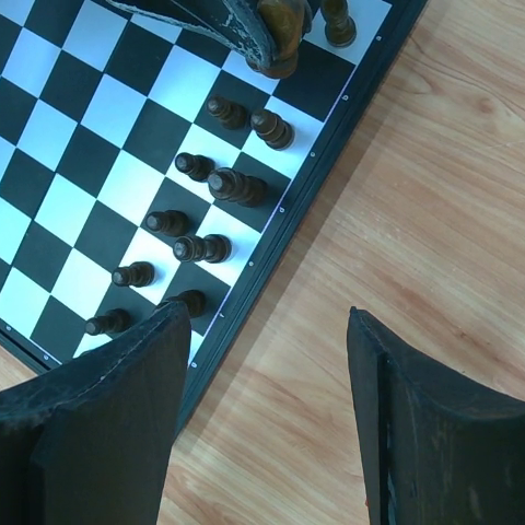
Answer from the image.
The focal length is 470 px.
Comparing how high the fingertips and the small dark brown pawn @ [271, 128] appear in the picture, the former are lower.
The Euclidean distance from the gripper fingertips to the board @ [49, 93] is 250 millimeters.
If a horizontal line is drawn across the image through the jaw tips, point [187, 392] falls below it.
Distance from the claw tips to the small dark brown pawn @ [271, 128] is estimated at 127 millimeters.
